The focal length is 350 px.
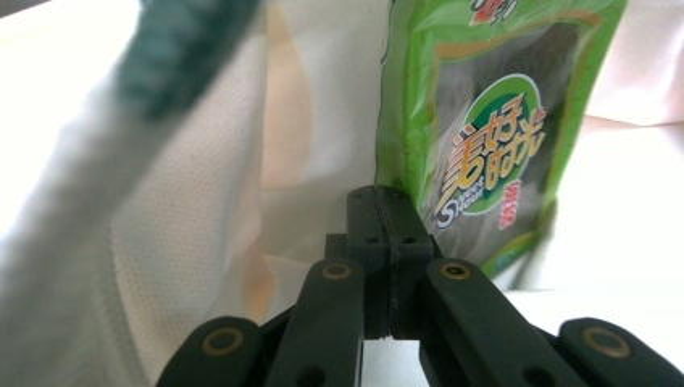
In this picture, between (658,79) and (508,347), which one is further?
(658,79)

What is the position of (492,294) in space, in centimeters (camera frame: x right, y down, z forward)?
(2.7, 1.8, 6.4)

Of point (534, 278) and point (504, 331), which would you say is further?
point (534, 278)

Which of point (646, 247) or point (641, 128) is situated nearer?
point (646, 247)

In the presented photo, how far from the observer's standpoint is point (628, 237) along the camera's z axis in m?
0.173

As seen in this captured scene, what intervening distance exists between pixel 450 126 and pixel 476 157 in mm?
22

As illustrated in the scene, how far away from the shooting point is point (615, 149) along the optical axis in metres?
0.196

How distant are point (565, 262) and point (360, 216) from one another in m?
0.128

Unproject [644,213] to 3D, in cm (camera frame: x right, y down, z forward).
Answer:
(15.7, 1.0, 18.1)

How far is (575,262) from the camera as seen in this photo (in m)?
0.165

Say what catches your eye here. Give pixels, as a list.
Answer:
- blurred dark-green band [178,55]
- green snack packet [486,121]

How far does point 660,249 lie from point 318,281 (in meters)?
0.194

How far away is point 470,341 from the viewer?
54 mm

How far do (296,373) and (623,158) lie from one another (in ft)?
0.729

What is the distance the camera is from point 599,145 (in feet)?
0.642

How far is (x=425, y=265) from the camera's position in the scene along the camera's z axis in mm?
78

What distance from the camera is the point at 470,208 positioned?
13.0cm

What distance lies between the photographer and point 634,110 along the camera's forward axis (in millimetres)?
194
